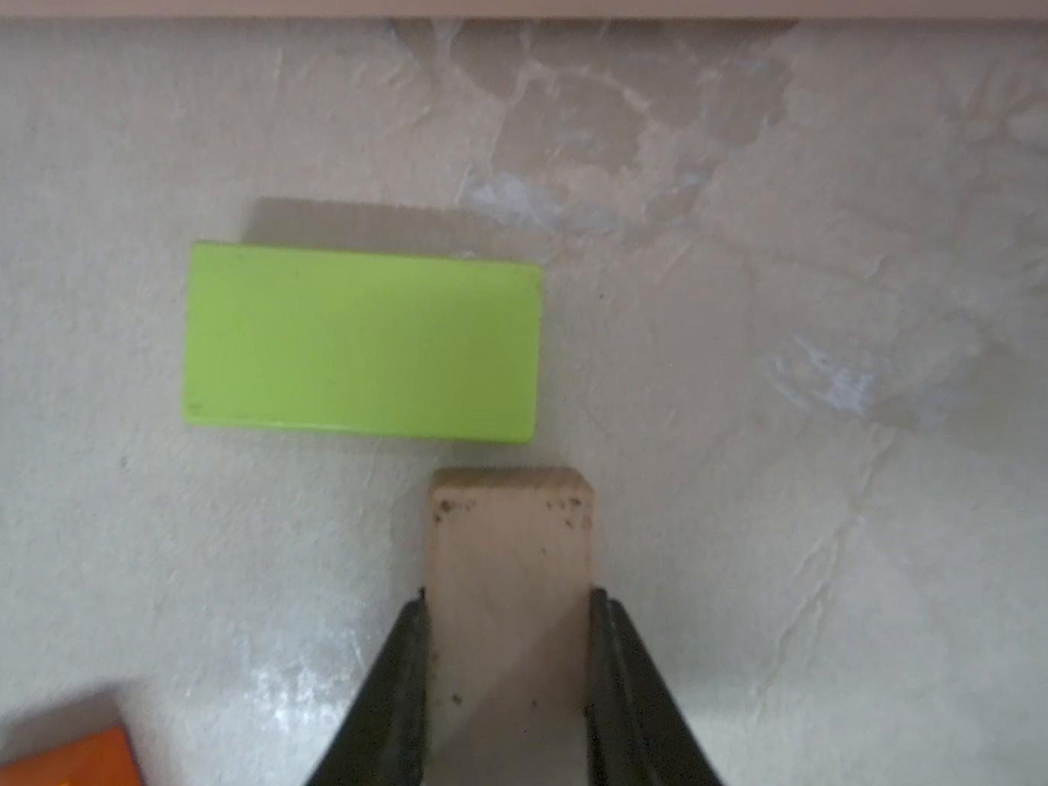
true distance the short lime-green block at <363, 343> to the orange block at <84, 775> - 92 millimeters
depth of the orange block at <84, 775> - 95 millimeters
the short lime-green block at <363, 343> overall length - 60 millimeters
